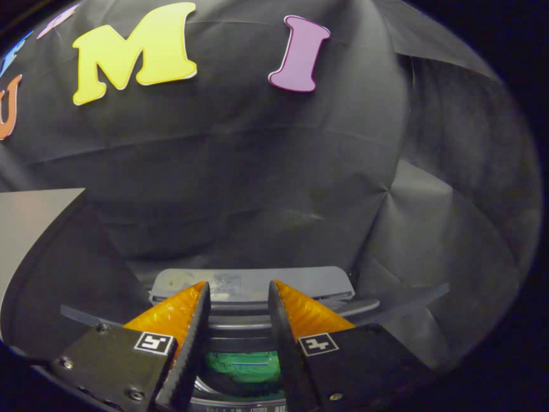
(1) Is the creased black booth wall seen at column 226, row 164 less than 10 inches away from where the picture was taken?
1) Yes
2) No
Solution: 2
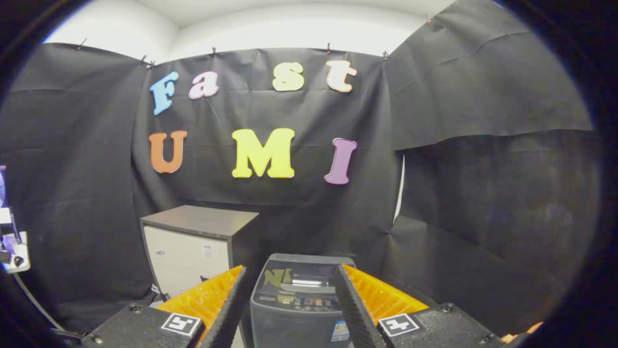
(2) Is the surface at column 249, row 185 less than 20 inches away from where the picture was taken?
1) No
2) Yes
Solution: 1
